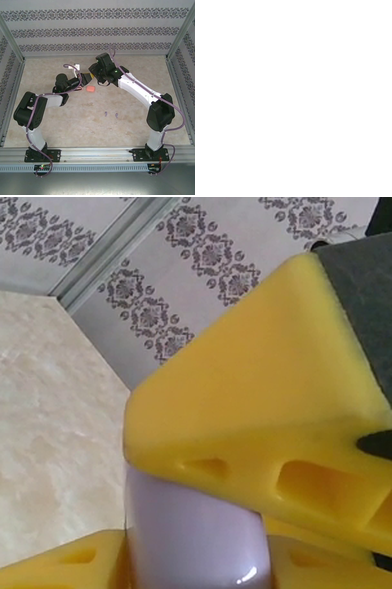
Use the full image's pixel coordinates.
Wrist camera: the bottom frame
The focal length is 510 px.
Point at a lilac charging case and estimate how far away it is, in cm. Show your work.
Location: (196, 556)
Edges: (132, 571), (269, 571)
Size in pixels = 269 - 132 = 137 px
Real size: about 2.0 cm
Depth = focal length * real size / size in pixels = 510 * 2.0 / 137 = 7.4 cm
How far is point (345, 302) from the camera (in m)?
0.068
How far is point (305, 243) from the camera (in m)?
0.695
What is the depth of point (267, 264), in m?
0.712
